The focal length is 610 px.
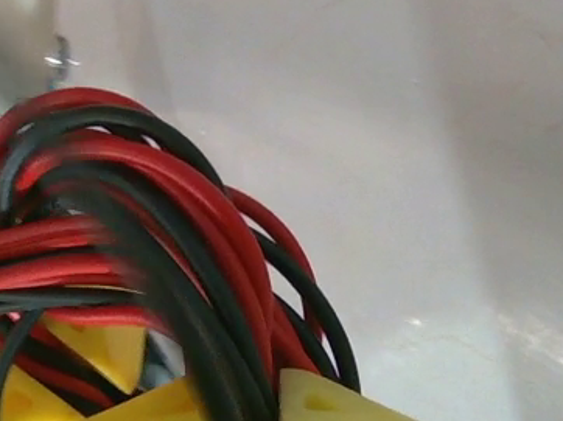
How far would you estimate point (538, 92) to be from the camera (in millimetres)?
194

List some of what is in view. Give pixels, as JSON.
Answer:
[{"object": "cables", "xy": [140, 216]}]

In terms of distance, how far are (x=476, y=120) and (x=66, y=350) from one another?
154 millimetres

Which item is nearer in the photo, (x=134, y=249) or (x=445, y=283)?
(x=134, y=249)

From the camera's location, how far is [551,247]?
7.64 inches

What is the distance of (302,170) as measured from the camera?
29.5 centimetres

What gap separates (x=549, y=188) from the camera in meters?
0.193

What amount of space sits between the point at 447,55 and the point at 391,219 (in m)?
0.068

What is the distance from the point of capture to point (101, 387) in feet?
0.413

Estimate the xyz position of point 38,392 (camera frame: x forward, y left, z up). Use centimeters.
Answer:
(12.2, 4.9, -3.7)

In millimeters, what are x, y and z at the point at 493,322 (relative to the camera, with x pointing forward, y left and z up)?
(213, -72, -38)

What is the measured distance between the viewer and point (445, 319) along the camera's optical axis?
0.230m

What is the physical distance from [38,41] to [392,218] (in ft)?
1.970

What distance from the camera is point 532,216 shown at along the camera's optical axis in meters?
0.199

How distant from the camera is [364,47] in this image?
0.256 metres

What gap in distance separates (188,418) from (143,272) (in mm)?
19

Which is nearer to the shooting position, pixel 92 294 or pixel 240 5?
pixel 92 294

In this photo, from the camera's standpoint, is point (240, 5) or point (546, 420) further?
point (240, 5)
